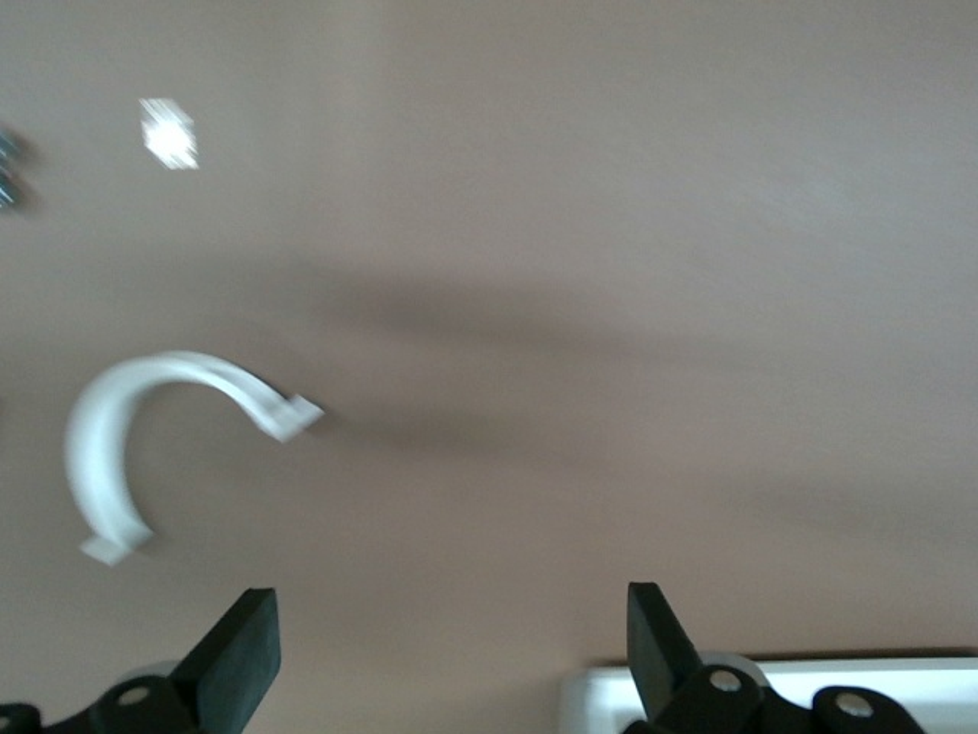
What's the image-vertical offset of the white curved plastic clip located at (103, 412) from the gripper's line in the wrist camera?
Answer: 1.4 cm up
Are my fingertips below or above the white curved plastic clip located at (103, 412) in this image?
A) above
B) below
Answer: B) below
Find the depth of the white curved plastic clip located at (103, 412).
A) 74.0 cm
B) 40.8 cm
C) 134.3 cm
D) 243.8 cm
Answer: B) 40.8 cm
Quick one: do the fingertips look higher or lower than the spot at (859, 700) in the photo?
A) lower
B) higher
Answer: B) higher
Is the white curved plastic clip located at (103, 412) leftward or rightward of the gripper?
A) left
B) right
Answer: A) left
